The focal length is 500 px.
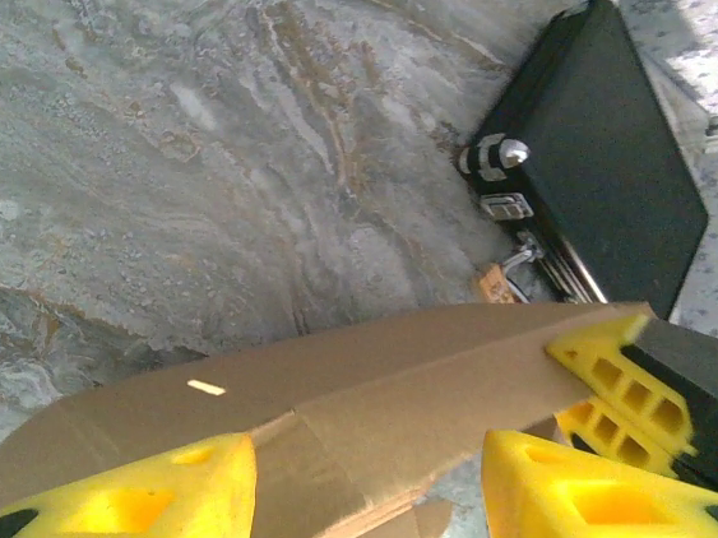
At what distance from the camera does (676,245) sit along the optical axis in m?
0.52

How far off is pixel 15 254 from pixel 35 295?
0.074ft

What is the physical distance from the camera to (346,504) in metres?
0.12

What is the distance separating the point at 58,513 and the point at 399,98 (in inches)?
14.48

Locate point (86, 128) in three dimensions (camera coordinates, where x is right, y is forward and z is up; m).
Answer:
(-0.147, 0.267, 0.076)

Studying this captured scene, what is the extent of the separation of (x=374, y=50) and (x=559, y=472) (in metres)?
0.35

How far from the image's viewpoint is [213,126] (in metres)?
0.31

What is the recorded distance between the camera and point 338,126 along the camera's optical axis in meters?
0.36

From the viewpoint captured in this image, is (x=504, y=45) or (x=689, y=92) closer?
(x=504, y=45)

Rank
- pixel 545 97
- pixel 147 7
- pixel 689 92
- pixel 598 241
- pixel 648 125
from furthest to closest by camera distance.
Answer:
pixel 689 92
pixel 648 125
pixel 598 241
pixel 545 97
pixel 147 7

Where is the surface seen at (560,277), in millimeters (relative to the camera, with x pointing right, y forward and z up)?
(186, 460, -8)

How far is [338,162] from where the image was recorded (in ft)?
1.17

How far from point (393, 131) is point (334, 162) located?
60 mm

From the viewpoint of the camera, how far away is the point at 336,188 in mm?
357

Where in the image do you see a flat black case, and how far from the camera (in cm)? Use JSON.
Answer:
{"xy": [608, 130], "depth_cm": 43.5}

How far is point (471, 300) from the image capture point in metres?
0.44

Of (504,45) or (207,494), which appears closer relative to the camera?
(207,494)

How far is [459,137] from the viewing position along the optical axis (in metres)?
0.42
